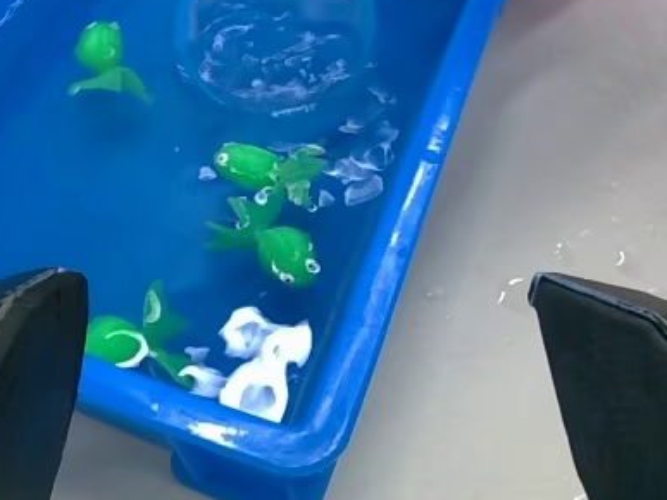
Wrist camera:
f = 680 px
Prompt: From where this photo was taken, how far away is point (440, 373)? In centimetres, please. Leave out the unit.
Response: 21.7

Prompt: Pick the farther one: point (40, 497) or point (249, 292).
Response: point (249, 292)

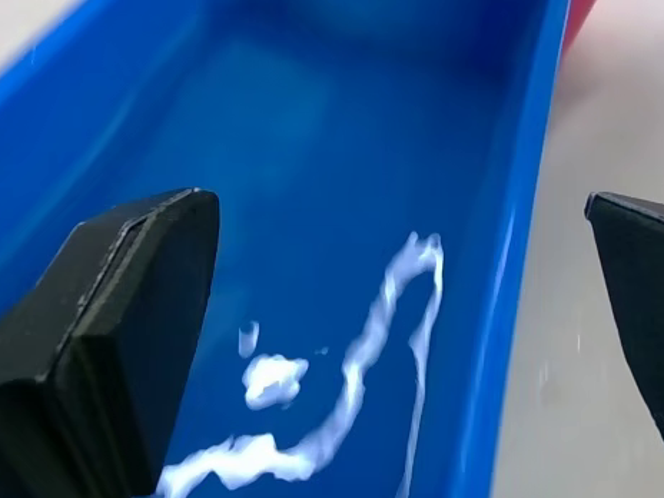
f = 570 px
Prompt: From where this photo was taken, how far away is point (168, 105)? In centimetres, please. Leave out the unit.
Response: 28.2

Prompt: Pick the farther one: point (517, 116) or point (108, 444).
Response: point (517, 116)

